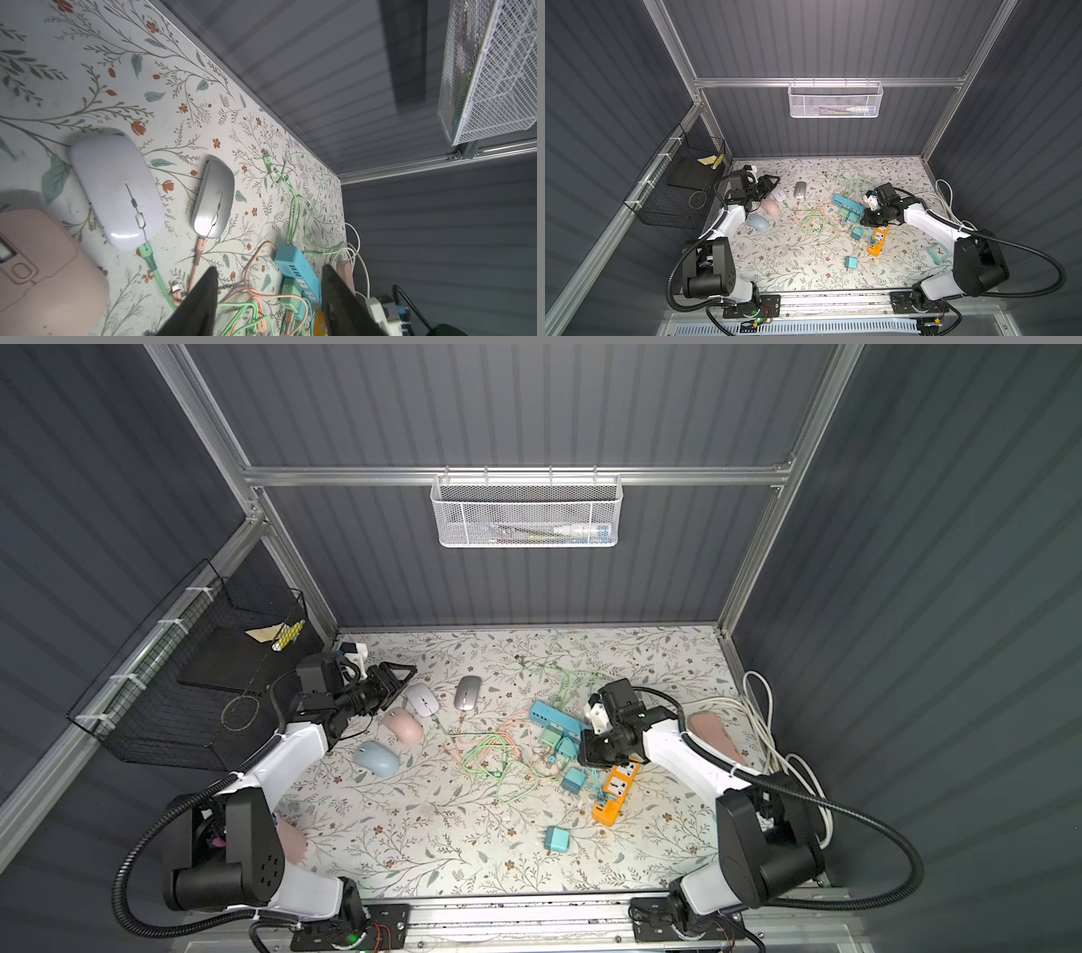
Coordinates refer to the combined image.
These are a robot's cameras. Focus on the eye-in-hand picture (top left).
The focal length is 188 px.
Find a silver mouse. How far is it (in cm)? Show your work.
Location: (213, 197)
Edge pixels: (197, 194), (232, 204)
Apparent span = √((232 - 197)² + (204 - 194)²) = 36 px
Real span ≈ 5.5 cm
Distance from the camera = focal length · real span / apparent span = 188 · 5.5 / 36 = 28.7 cm
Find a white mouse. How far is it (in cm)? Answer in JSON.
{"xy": [115, 189], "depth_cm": 17.9}
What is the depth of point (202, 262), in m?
0.261
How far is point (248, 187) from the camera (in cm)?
36.5
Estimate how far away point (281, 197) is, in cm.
45.5
